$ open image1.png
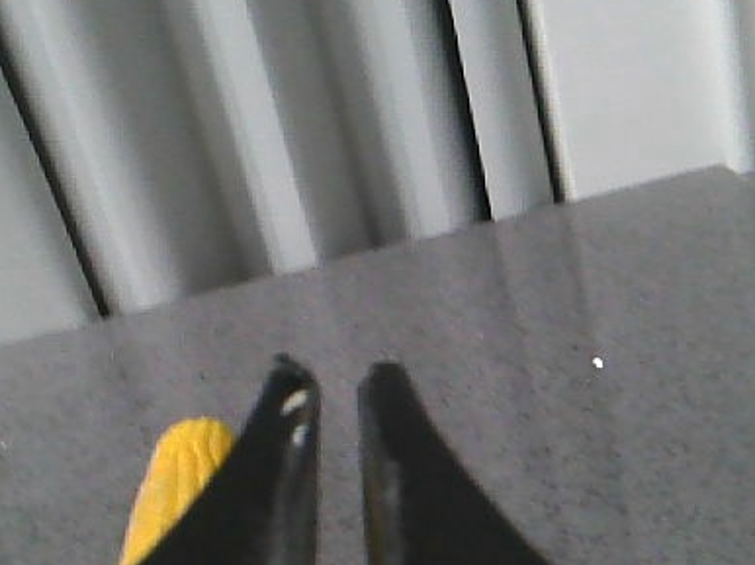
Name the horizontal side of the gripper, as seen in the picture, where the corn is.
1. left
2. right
1. left
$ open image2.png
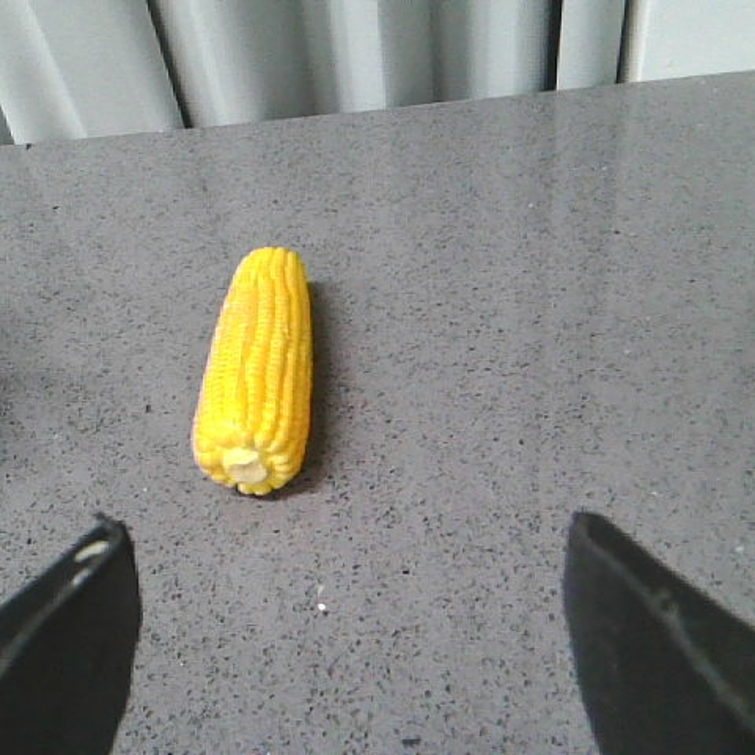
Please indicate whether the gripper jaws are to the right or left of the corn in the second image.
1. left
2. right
2. right
